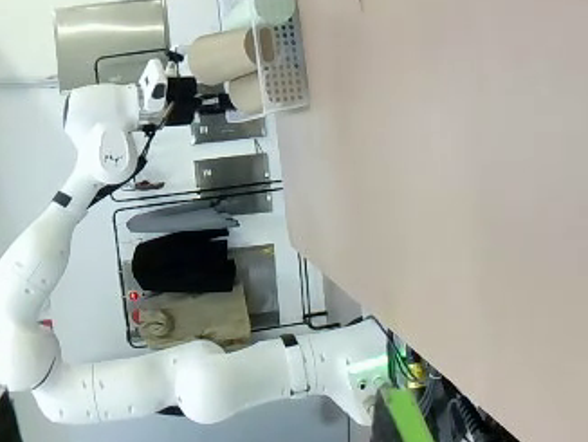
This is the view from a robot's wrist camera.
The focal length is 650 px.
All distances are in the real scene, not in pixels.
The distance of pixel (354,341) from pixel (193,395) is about 0.29 meters.
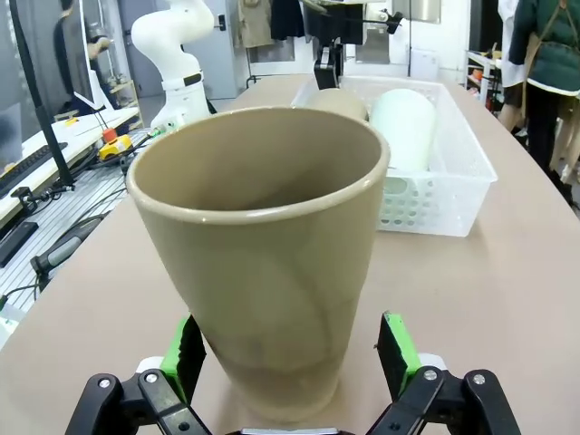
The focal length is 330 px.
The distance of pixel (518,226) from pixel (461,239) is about 0.08 meters.
